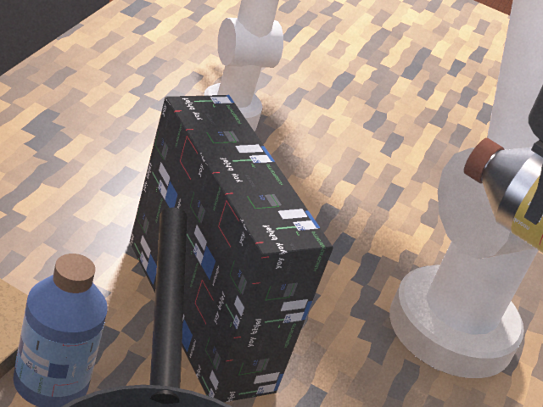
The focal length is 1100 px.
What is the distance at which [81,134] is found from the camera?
117.3 cm

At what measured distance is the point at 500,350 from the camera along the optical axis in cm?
102.0

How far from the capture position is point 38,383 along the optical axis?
2.807 ft

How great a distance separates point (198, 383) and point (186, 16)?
2.115 ft

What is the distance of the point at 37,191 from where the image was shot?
3.541 feet

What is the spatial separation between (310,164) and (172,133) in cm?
32.3

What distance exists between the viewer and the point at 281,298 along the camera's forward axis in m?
0.866

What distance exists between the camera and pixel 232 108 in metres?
0.970

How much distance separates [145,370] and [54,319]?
5.34 inches

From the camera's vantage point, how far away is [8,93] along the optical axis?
3.925 feet

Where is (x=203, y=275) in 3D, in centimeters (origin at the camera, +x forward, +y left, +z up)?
(91.5, 5.7, -6.0)

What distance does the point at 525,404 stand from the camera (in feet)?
3.358

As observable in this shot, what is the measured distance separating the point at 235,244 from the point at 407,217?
0.396 metres

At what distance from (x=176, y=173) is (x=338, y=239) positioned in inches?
10.20

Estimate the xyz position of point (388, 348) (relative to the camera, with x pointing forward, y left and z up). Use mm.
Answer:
(1034, -110, -137)

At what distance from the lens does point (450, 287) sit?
1.013m

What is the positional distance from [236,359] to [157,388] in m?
0.139

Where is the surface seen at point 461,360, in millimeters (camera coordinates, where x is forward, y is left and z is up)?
(1012, -174, -145)
